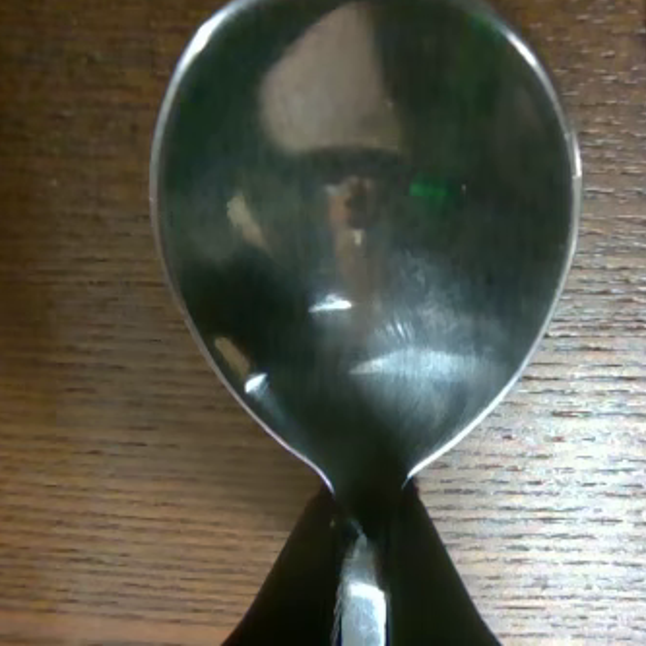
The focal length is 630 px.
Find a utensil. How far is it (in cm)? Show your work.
Position in the image: (363, 152)
Edge pixels: (203, 350), (574, 225)
Span in the image = √((574 − 203)² + (350 − 225)²) = 391 px
True span ≈ 4.8 cm
Depth = focal length × true span ÷ span in the image = 630 × 4.8 ÷ 391 = 7.7 cm
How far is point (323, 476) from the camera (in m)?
0.088
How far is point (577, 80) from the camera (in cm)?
6.8
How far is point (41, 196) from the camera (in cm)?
7.4
